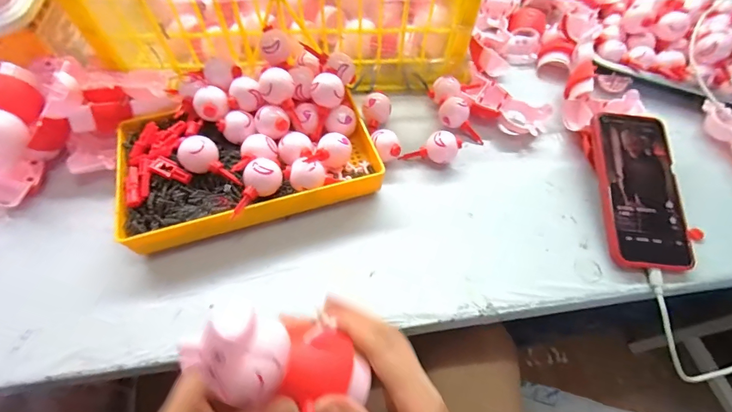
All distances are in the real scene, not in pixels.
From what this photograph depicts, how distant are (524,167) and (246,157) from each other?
0.969 feet

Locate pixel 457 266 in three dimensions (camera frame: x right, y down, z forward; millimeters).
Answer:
(87, 57, 339)

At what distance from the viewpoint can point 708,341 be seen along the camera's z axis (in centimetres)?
77.1

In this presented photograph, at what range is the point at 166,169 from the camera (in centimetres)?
33.9

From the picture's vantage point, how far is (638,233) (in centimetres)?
34.0

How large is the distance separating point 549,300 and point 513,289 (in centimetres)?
3.2

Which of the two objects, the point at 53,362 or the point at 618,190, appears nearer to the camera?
the point at 53,362

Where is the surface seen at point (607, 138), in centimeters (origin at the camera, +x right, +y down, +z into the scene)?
(25.2, -7.0, 37.4)

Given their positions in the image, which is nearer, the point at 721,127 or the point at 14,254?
the point at 14,254

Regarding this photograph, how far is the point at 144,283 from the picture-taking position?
326 millimetres

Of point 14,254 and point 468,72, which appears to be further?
point 468,72

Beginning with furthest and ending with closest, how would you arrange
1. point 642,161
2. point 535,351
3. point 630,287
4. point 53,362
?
point 535,351, point 642,161, point 630,287, point 53,362

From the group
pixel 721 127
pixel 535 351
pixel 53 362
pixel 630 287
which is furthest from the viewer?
pixel 535 351

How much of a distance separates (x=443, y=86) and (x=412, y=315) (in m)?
0.273

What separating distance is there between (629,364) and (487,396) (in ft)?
2.595

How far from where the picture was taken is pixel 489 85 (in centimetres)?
43.8

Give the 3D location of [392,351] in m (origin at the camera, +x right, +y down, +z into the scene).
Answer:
(0.017, 0.092, 0.226)

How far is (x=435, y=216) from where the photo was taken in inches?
14.46

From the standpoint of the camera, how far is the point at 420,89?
459mm

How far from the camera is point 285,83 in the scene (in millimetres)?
352

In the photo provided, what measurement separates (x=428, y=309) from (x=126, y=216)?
282 mm

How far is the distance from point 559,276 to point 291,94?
1.030ft

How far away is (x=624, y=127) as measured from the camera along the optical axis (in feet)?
1.248
